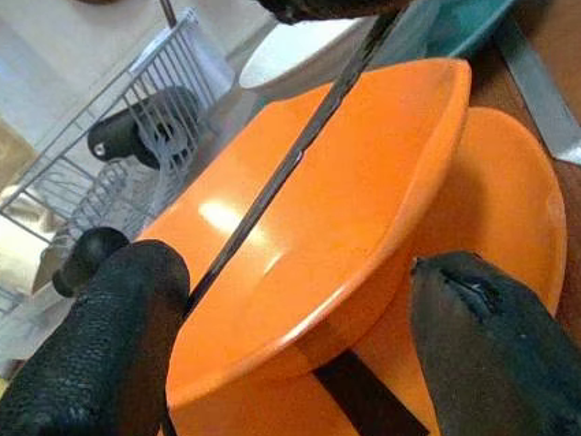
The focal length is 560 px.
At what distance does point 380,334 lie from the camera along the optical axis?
0.215 metres

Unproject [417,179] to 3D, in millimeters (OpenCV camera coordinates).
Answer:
(36, -11, 162)

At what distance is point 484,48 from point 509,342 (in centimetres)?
31.2

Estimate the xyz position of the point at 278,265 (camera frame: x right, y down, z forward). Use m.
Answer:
(-0.007, 0.026, 0.300)

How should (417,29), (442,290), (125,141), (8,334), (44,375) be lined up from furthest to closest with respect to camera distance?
(125,141) → (8,334) → (417,29) → (442,290) → (44,375)

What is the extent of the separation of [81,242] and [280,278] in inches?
8.23

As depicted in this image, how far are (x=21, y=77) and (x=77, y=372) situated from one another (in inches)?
32.73

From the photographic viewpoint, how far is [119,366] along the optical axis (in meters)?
0.064

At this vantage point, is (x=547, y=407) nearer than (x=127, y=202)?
Yes

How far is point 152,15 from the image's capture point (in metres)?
0.778

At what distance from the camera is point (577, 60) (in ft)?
0.918

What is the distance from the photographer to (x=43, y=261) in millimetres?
518

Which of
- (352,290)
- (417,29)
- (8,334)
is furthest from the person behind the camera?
(8,334)

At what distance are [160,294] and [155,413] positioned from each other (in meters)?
0.017

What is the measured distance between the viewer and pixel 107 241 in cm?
42.3

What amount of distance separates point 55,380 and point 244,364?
9.5 cm

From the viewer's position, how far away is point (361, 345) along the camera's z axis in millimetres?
217

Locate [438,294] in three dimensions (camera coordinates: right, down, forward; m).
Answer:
(0.024, 0.012, 0.091)

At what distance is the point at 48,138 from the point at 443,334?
79.1 centimetres

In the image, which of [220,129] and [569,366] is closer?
[569,366]

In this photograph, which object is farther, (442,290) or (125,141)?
(125,141)

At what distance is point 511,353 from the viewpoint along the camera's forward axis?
0.070 m

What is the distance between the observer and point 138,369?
69 mm
